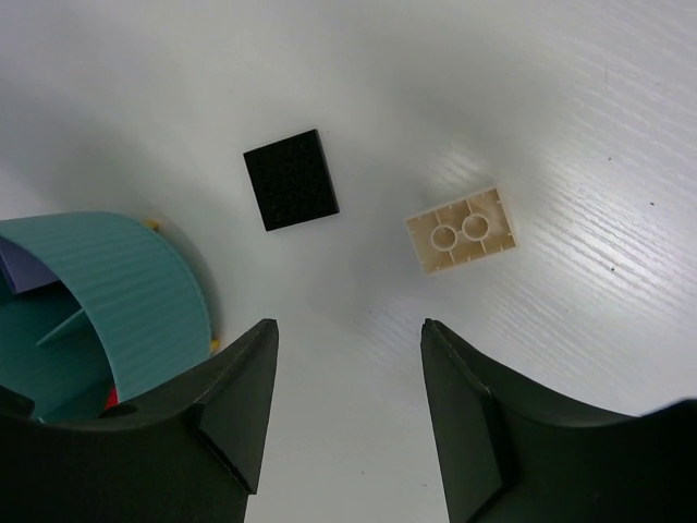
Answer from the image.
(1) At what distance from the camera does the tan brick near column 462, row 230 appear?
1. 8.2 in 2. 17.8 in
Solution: 1
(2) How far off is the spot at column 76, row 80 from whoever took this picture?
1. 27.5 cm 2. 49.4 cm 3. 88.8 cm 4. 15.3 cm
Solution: 1
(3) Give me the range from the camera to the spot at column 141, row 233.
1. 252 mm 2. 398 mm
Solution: 1
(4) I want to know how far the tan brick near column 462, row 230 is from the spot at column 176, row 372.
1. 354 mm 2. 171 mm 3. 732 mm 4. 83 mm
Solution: 2
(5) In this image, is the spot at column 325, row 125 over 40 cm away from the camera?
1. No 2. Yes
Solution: 1
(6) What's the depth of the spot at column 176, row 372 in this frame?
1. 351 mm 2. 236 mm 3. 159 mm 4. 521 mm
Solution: 2
